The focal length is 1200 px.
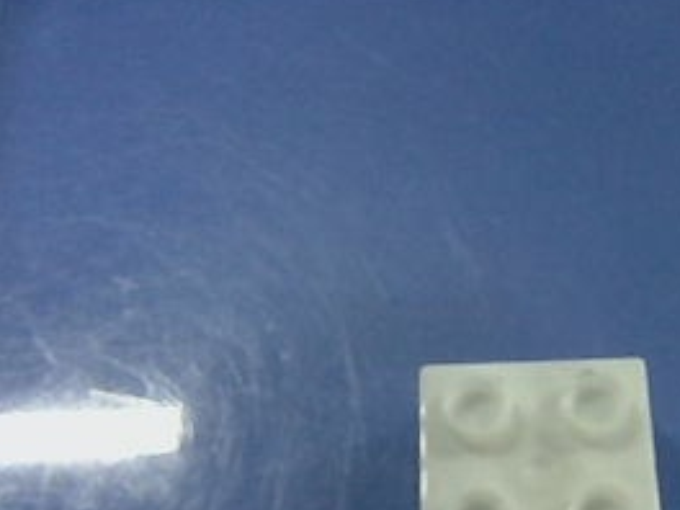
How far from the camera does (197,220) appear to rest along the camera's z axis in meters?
0.207

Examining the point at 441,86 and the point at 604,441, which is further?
the point at 441,86

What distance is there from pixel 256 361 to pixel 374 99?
53 millimetres

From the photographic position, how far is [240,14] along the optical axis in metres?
0.228

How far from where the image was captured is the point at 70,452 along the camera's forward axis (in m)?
0.189

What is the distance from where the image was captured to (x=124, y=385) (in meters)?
0.194

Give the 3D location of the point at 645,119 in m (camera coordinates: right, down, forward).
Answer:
(0.053, -0.024, 0.207)

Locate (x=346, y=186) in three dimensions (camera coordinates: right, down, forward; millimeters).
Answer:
(1, -12, 207)

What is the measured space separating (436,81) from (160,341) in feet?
0.218

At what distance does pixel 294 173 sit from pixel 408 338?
0.037 m

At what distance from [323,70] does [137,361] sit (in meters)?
0.062

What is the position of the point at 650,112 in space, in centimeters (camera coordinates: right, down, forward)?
(5.5, -2.6, 20.8)

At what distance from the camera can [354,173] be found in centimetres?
20.8

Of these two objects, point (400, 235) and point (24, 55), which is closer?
point (400, 235)

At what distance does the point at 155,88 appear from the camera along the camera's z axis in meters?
0.221

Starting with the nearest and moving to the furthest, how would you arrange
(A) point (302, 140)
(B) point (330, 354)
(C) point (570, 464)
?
(C) point (570, 464), (B) point (330, 354), (A) point (302, 140)

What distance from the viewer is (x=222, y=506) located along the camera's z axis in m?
0.182

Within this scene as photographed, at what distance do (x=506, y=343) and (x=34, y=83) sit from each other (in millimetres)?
97

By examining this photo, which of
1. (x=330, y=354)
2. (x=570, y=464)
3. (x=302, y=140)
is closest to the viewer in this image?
(x=570, y=464)

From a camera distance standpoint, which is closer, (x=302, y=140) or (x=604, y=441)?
(x=604, y=441)

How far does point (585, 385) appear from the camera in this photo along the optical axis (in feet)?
0.523

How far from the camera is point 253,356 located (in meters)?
0.193

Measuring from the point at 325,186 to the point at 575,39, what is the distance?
0.177 ft
